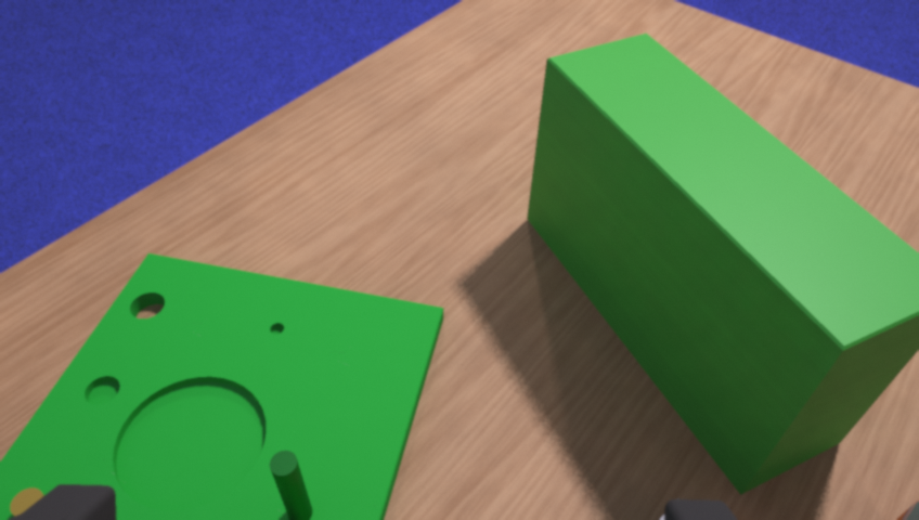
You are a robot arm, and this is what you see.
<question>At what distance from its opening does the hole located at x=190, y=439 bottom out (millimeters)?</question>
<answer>4 mm</answer>
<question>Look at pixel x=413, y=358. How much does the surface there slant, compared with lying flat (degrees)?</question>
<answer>0 deg</answer>
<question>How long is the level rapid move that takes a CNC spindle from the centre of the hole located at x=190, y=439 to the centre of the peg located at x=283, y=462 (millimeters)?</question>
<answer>53 mm</answer>
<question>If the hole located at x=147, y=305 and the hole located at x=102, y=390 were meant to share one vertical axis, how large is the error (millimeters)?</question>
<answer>43 mm</answer>
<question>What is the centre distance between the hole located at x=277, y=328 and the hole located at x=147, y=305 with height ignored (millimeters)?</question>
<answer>59 mm</answer>
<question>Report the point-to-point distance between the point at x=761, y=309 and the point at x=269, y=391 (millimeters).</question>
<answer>181 mm</answer>
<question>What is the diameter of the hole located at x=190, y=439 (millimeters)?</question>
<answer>55 mm</answer>
